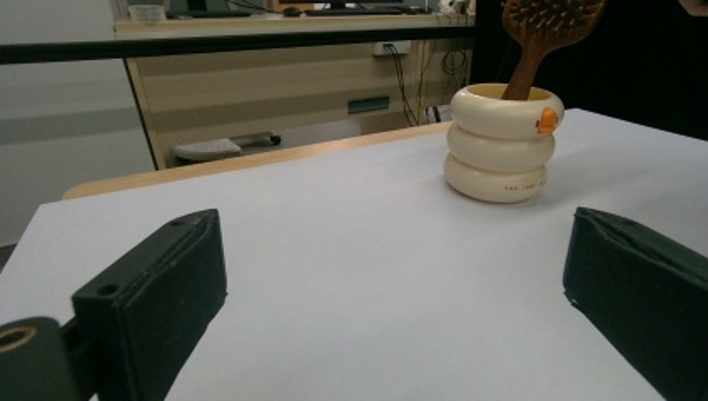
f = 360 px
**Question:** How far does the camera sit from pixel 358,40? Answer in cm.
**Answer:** 117.4 centimeters

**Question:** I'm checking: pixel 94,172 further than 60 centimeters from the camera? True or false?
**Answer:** True

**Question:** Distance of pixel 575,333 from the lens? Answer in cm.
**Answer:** 21.3 centimeters

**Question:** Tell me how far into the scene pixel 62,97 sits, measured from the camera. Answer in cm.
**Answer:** 109.4 centimeters

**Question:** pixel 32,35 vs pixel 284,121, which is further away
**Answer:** Pixel 284,121

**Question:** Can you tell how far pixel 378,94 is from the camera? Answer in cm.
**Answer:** 162.8 centimeters

